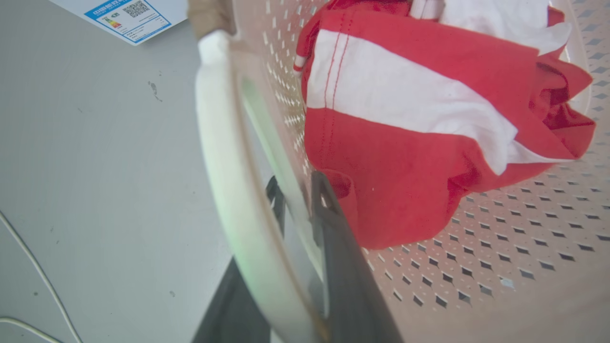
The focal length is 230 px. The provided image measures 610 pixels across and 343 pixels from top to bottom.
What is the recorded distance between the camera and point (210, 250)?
46.4cm

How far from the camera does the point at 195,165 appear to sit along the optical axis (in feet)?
1.449

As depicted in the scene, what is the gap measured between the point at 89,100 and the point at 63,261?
1.107 feet

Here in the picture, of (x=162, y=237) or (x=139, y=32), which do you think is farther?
(x=162, y=237)

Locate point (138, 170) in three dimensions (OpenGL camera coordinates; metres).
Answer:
(-0.320, -0.012, -0.443)

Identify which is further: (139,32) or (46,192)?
(46,192)

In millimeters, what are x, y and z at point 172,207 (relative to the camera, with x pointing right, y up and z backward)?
(-258, -85, -452)

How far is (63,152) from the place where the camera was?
17.22 inches

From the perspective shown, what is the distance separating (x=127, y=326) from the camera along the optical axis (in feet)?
1.258

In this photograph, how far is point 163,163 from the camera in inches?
17.36

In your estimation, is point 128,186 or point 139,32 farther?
point 128,186

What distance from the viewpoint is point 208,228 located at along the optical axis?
457 mm

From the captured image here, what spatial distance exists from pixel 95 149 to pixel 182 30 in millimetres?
284

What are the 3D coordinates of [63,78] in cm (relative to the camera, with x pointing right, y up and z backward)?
(-45.9, 16.4, -41.8)

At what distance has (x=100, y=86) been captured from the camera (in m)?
0.421

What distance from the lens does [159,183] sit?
1.463 feet

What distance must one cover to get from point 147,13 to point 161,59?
10.7cm

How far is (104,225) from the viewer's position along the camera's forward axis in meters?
0.454

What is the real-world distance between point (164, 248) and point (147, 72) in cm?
34.0

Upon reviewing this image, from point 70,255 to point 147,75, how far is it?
40.3 centimetres

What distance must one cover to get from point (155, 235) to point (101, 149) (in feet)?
0.642
